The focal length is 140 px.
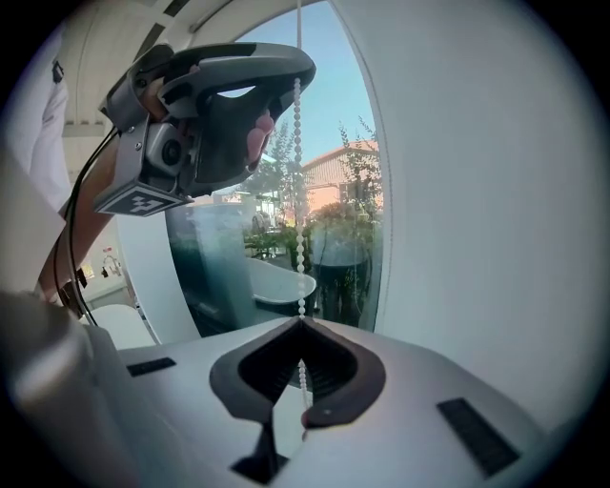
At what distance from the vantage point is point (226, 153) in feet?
0.32

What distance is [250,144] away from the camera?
0.321 ft

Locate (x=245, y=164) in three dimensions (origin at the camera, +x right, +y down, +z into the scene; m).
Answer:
(-0.051, -0.069, 0.107)

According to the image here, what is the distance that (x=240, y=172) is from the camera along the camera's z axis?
108 millimetres

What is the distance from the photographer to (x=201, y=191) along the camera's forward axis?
0.11 m

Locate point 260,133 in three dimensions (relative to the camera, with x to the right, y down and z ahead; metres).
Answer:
(-0.036, -0.089, 0.095)

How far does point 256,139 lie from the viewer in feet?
0.32

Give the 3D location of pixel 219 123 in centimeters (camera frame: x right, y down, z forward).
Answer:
(-7.0, -10.0, 8.5)

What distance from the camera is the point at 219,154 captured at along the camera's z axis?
9.5 centimetres

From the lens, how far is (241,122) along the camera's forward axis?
88 millimetres

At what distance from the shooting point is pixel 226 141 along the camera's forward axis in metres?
0.09

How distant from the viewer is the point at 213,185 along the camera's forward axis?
0.11 m
